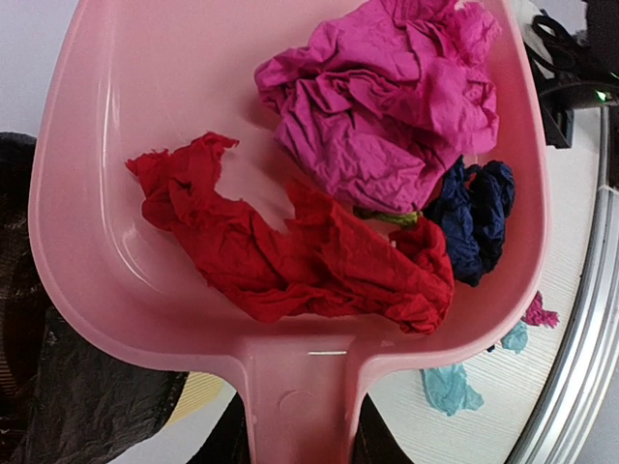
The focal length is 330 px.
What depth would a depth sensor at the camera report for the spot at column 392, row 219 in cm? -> ~9 centimeters.
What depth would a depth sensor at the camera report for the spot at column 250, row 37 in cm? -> ~10 centimeters.
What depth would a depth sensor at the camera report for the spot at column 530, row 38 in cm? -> ~18 centimeters.
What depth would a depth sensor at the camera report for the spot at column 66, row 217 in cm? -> ~7 centimeters.
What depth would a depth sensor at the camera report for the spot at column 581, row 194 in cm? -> ~36 centimeters.
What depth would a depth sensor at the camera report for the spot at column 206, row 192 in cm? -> ~9 centimeters.
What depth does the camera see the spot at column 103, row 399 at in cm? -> ~14 centimeters.
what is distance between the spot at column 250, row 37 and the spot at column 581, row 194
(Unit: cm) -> ~50 centimeters.
